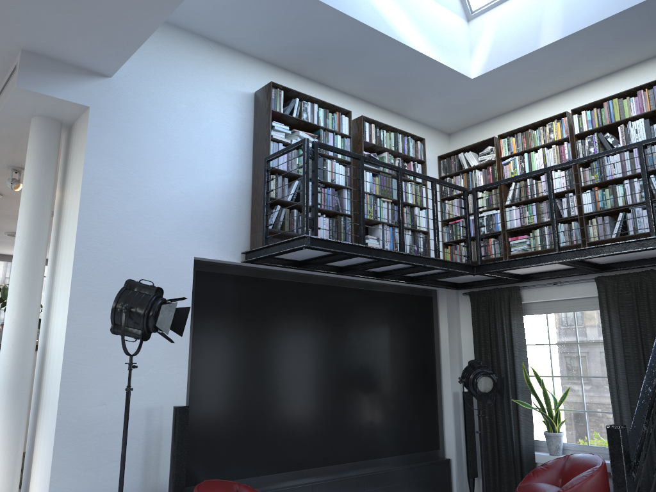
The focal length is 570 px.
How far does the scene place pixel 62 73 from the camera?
4.43 m

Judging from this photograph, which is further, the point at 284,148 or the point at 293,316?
the point at 293,316

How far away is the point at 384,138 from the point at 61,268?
359 cm

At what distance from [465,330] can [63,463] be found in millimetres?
4663

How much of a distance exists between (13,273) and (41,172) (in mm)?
830

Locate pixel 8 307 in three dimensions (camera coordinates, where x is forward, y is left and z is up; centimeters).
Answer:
(433, 244, -64)

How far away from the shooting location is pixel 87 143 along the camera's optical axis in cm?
445

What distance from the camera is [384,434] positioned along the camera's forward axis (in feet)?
19.8

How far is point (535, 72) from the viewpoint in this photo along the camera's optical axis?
6026mm

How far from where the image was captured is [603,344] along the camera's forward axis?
582 cm

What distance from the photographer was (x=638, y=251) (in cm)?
470

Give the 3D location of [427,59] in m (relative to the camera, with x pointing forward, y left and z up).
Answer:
(5.77, -1.01, 1.66)

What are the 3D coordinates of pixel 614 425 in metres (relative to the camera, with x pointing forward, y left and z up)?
(1.57, -0.79, -0.56)

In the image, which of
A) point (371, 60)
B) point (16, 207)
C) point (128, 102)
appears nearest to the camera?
point (128, 102)

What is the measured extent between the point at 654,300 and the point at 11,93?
5.79m

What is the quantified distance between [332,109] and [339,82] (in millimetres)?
423

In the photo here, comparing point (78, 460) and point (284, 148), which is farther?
point (284, 148)

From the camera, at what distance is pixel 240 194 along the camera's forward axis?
17.4ft

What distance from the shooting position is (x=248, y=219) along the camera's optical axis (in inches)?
208

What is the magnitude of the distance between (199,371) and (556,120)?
4503mm

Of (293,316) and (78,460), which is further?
(293,316)

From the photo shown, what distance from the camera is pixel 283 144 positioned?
5.42 metres

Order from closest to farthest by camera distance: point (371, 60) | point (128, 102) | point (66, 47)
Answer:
1. point (66, 47)
2. point (128, 102)
3. point (371, 60)
